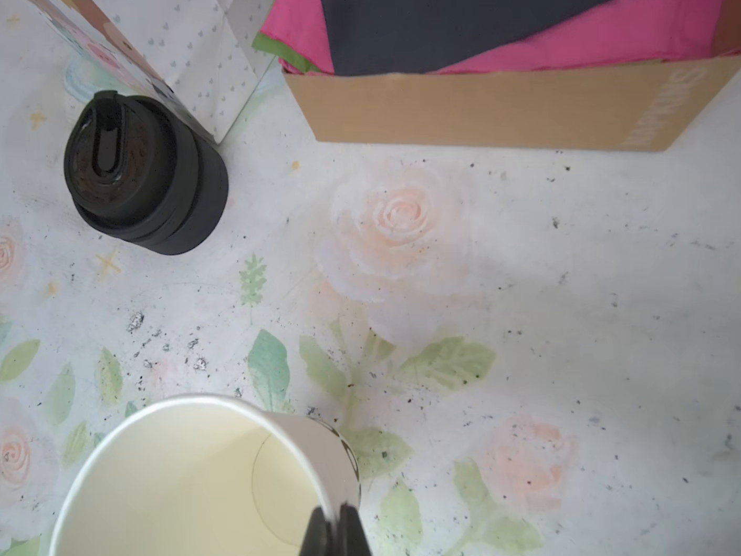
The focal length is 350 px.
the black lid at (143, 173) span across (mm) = 73
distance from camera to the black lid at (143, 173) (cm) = 22
